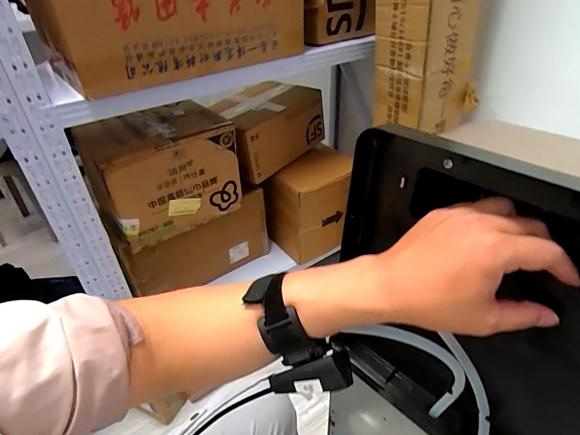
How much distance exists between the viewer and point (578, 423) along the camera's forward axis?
0.327 m

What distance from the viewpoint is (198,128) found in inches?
41.50

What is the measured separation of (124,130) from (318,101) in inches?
28.50

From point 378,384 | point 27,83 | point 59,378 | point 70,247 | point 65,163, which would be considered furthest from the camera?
point 70,247

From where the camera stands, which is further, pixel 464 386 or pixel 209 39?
pixel 209 39

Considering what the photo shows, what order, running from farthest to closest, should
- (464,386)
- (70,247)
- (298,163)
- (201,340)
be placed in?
1. (298,163)
2. (70,247)
3. (464,386)
4. (201,340)

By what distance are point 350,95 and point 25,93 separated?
47.99 inches

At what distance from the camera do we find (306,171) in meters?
1.390

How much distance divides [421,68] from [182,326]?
90.6 cm

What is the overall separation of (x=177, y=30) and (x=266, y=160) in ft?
1.754

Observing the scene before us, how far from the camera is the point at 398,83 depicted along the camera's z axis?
1022 millimetres

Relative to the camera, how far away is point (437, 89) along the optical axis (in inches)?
39.46

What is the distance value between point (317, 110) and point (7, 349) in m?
1.277

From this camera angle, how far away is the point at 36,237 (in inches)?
85.24

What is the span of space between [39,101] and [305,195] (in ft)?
2.696

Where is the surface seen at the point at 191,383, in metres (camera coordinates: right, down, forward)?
(-0.091, 0.153, 0.338)

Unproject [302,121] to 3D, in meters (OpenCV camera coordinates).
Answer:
(0.043, -0.328, 1.247)

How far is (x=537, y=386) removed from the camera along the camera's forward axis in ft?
1.127

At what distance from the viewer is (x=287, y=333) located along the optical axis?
0.294 m

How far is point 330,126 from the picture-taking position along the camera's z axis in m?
1.645

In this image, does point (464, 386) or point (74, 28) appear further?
point (74, 28)

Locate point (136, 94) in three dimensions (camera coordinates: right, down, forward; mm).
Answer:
(-336, -270, 804)
